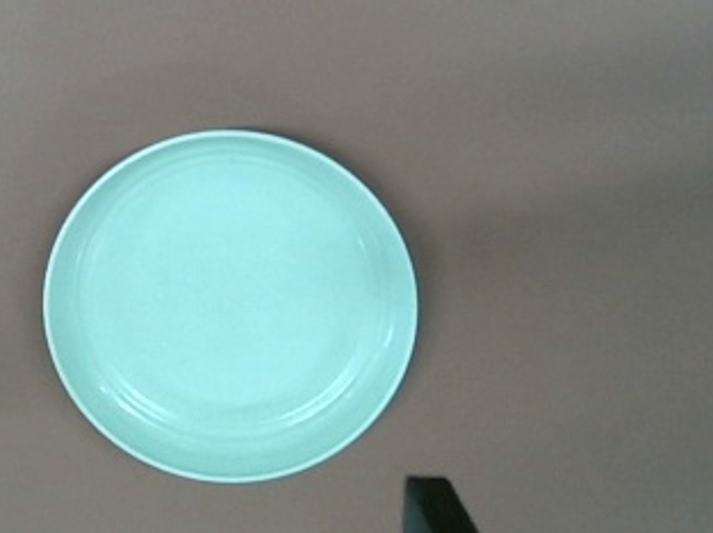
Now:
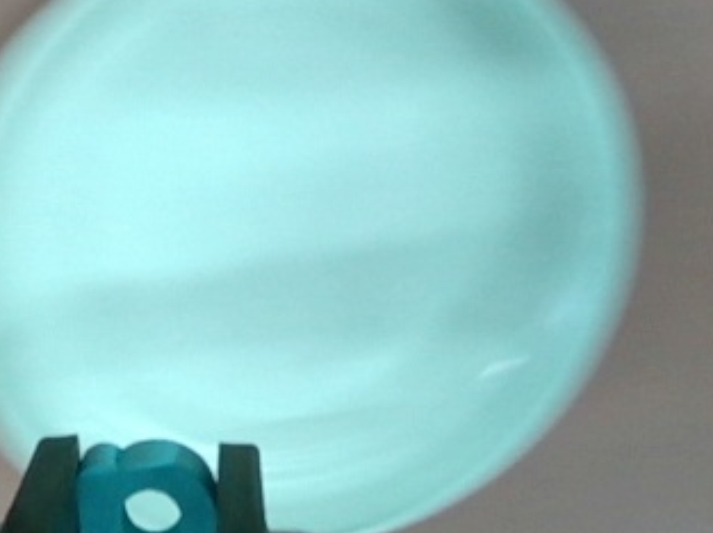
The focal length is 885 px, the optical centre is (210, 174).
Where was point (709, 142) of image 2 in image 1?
[492, 223]
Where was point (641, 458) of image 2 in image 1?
[496, 425]
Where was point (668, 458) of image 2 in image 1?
[516, 425]
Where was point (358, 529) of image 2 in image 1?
[303, 465]
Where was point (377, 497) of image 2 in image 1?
[314, 446]
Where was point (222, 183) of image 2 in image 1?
[203, 267]
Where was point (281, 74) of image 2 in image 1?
[226, 207]
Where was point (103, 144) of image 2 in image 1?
[137, 251]
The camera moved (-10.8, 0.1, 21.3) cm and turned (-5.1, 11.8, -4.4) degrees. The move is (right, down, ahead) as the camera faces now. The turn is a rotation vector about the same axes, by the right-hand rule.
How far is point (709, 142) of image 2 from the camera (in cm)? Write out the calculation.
In image 1: (492, 223)
Lens distortion: small
Without the rotation = (492, 223) rotated by (5.1, -11.8, 4.4) degrees = (299, 157)
Disparity in x = 299 - 709 = -410 px
Pixels from centre = 299 - 210 = 89 px
Depth = (focal length × move right - pixels from centre × move ahead) / disparity = (885 × (-10.8) - 89 × 21.3) / (-410) = (-9558 - 1895.7) / (-410) = -11453.7 / (-410) = 27.9 cm
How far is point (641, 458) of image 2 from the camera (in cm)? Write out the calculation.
In image 1: (496, 425)
Lens distortion: small
Without the rotation = (496, 425) rotated by (5.1, -11.8, 4.4) degrees = (285, 346)
Disparity in x = 285 - 641 = -356 px
Pixels from centre = 285 - 210 = 75 px
Depth = (focal length × move right - pixels from centre × move ahead) / disparity = (885 × (-10.8) - 75 × 21.3) / (-356) = (-9558 - 1597.5) / (-356) = -11155.5 / (-356) = 31.3 cm
